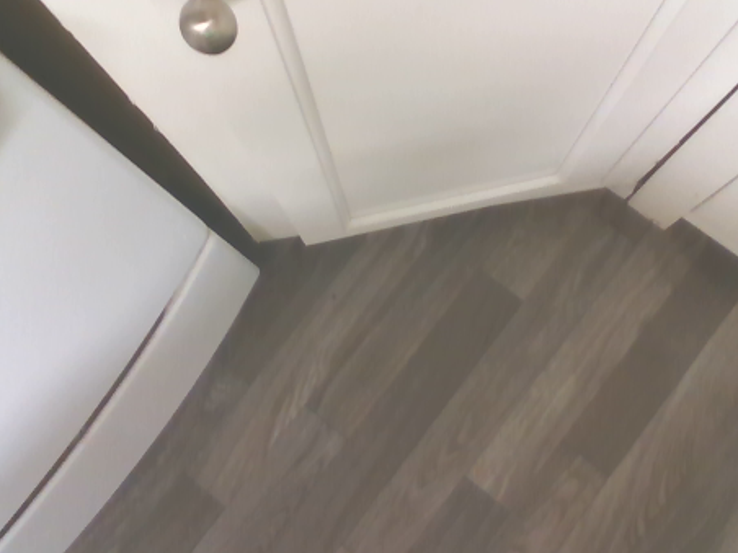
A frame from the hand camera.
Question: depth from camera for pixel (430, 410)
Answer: 1133 millimetres from the camera.

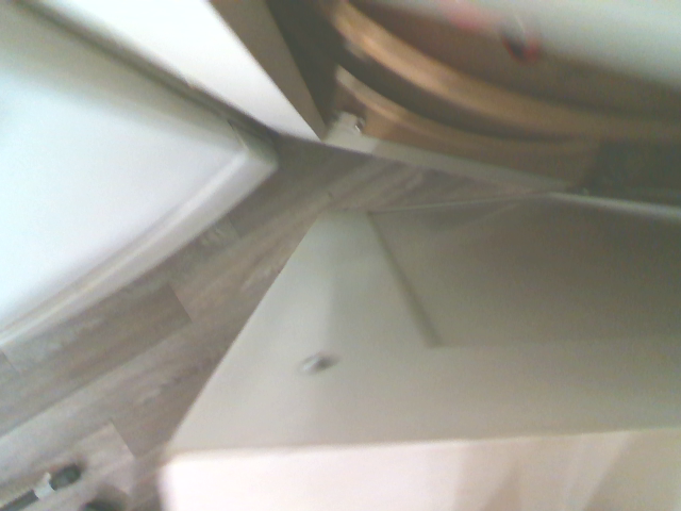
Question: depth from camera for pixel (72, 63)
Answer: 265 millimetres from the camera.

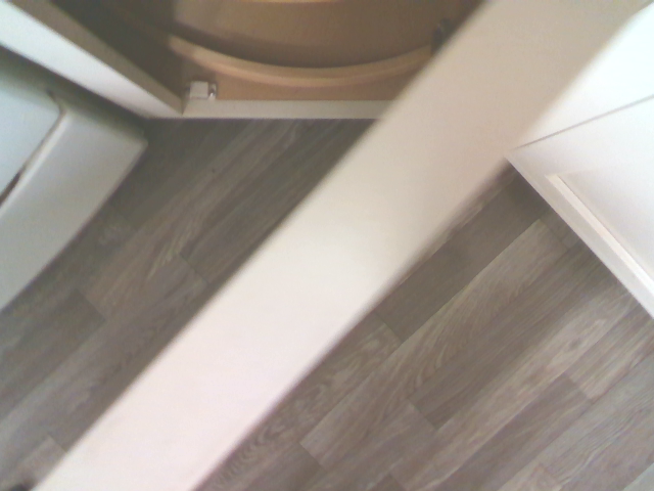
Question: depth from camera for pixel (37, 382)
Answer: 907 millimetres from the camera.

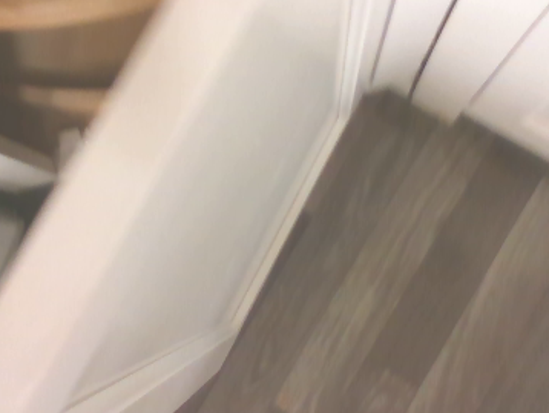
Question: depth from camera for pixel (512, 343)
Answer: 993 millimetres from the camera.

